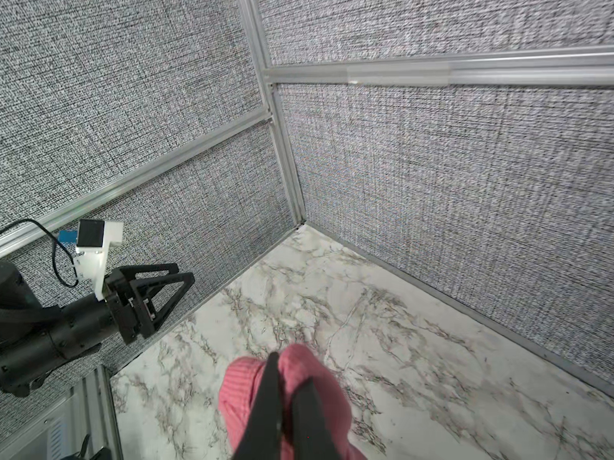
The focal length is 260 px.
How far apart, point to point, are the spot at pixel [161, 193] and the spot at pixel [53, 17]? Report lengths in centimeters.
34.9 cm

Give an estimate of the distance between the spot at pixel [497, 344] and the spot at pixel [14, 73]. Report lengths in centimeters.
100.8 cm

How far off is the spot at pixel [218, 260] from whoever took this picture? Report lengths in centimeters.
81.5 cm

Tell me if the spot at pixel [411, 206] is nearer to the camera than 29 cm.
No

